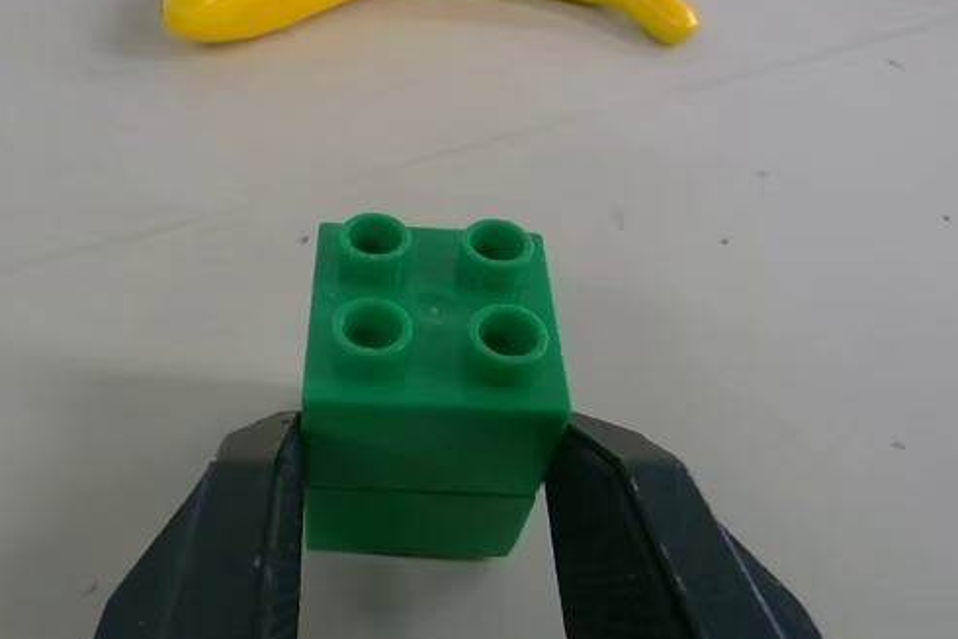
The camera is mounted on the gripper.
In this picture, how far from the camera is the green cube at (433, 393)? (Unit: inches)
Its depth is about 3.6 in.

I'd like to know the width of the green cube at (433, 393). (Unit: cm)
That'd be about 3.1 cm.

